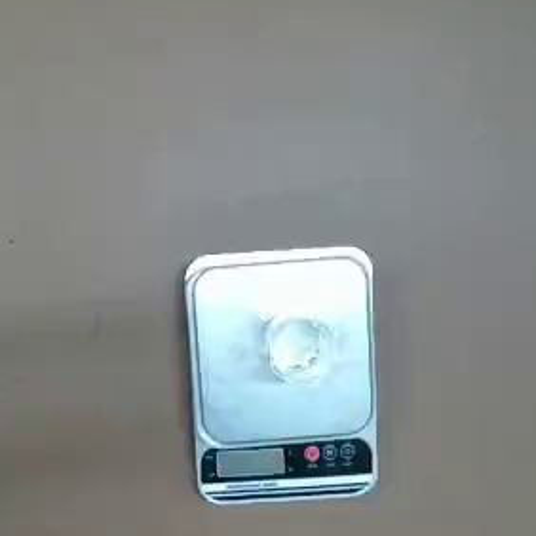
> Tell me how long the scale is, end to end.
Approximately 20.1 centimeters
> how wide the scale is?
Approximately 14.4 centimeters
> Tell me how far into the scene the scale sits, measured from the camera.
Approximately 56.8 centimeters
